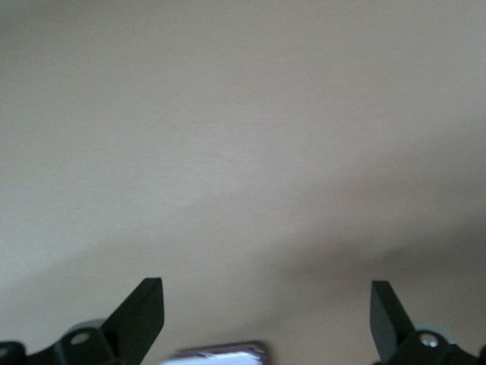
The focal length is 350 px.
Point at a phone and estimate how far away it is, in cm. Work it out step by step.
Pixel: (243, 359)
Endpoints: (167, 359), (268, 359)
Apparent size = 268 − 167 = 101 px
Physical size ≈ 7.3 cm
Distance from the camera = focal length × physical size / apparent size = 350 × 7.3 / 101 = 25.3 cm
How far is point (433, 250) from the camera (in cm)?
23.8
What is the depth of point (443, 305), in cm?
23.6
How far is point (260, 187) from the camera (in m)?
0.256
